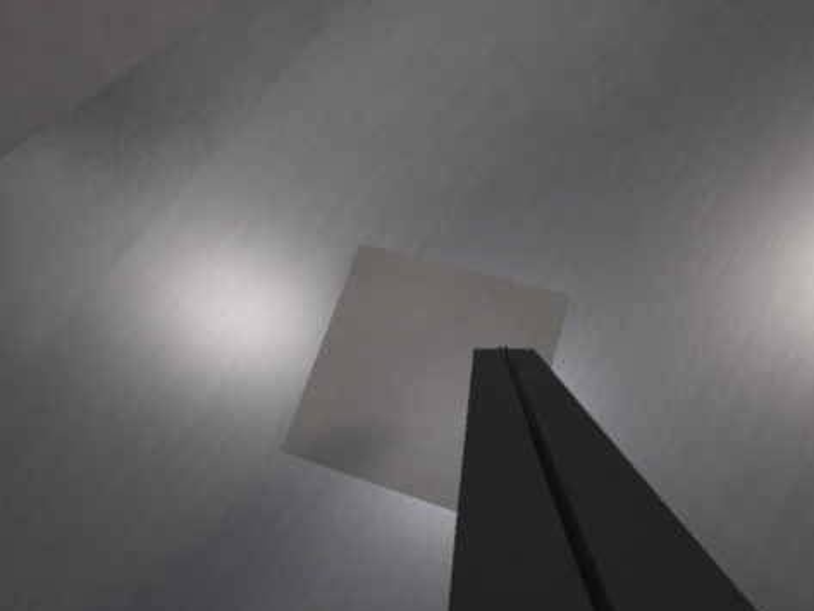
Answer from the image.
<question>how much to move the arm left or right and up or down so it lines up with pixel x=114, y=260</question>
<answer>Left by 16.4 centimetres, then up by 0.8 centimetres</answer>
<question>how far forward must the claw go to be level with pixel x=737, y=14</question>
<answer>Approx. 12.8 centimetres</answer>
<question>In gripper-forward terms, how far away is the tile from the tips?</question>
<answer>Approx. 3.1 centimetres</answer>
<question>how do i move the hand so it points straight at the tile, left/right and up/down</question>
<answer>Left by 2.8 centimetres, then down by 2.1 centimetres</answer>
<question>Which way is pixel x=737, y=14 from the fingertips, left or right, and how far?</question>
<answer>Right by 12.2 centimetres</answer>
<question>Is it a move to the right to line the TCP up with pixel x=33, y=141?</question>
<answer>No</answer>
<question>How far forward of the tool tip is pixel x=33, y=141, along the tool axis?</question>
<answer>Approx. 13.2 centimetres</answer>
